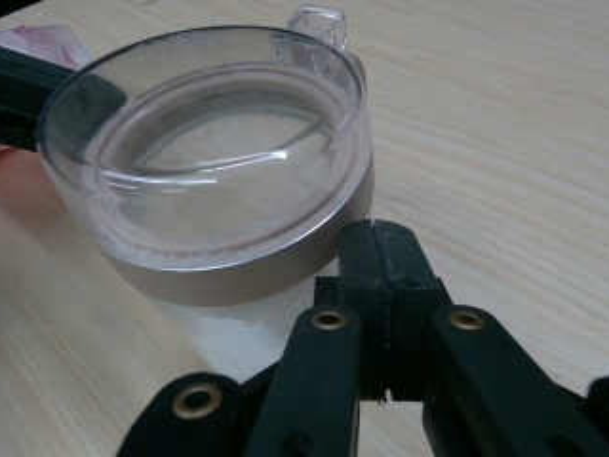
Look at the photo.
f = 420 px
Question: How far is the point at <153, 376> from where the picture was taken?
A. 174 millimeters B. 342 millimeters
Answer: A. 174 millimeters

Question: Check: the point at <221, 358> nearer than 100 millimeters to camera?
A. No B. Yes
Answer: A. No

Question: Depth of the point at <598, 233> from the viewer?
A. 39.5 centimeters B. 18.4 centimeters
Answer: B. 18.4 centimeters

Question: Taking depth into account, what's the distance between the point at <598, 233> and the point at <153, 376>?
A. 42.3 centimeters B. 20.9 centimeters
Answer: B. 20.9 centimeters

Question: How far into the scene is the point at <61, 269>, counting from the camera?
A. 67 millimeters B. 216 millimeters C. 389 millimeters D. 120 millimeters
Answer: B. 216 millimeters

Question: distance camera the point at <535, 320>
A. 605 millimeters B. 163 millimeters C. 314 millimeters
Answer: B. 163 millimeters

